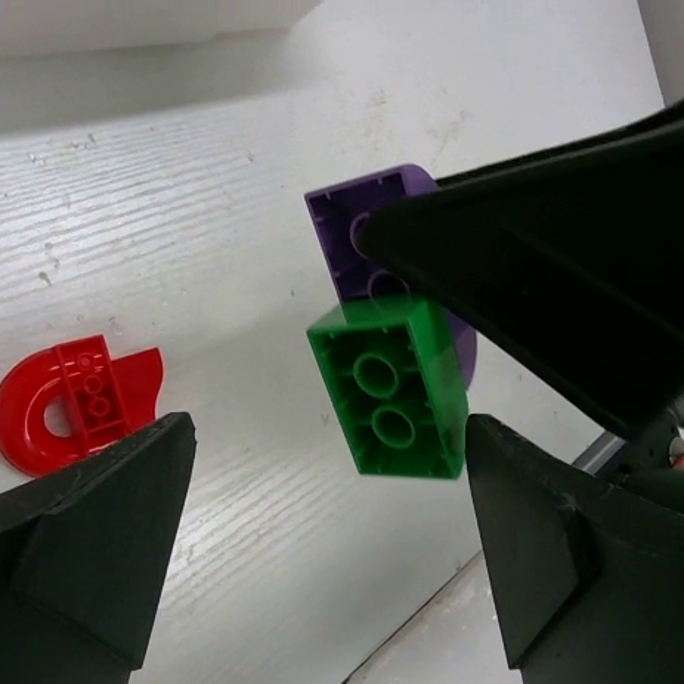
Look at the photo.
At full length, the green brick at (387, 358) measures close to 2 inches.
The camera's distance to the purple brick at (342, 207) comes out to 6 inches.
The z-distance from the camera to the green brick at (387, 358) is 6 inches.
